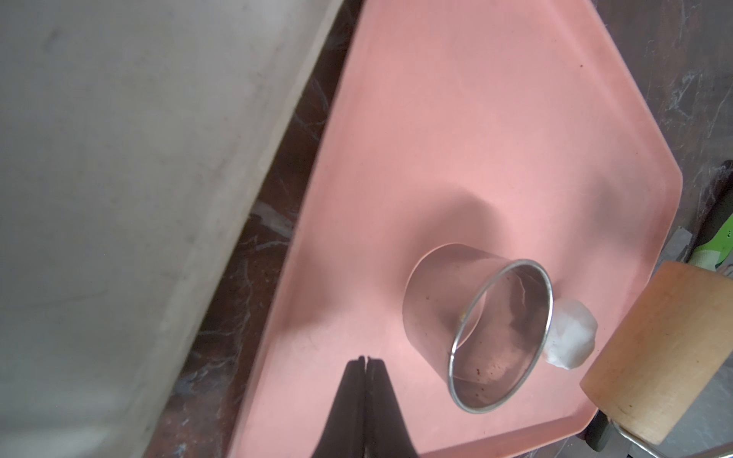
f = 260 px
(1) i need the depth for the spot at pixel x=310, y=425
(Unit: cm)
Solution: about 12.0 cm
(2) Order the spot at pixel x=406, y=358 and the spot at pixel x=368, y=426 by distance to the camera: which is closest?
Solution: the spot at pixel x=368, y=426
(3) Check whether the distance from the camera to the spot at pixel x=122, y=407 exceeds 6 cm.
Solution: yes
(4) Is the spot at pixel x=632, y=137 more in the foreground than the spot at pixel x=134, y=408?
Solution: no
